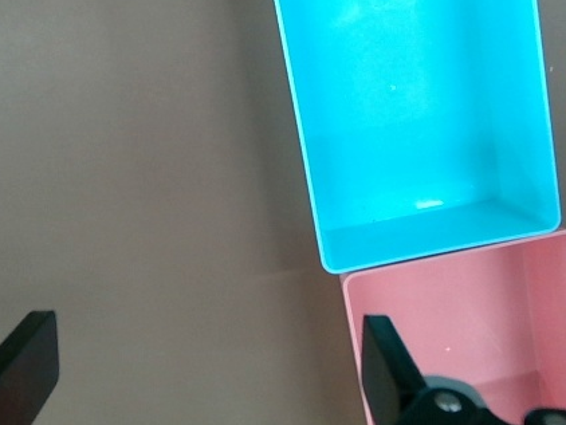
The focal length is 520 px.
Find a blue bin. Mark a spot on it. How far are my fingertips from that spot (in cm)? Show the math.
Where the fingertips would meet: pixel (214, 326), depth ≈ 16.4 cm
Blue bin: pixel (408, 18), depth ≈ 58.1 cm
Ahead = object depth − fingertip depth = 58.1 − 16.4 = 41.7 cm
Right of the fingertips ≈ 19.0 cm
Down from the fingertips ≈ -19.4 cm
Distance = √(ahead² + right² + down²) = √(41.7² + 19.0² + (-19.4)²) = 49.8 cm
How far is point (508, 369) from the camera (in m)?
0.634
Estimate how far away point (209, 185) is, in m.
0.603
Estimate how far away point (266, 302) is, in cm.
62.1
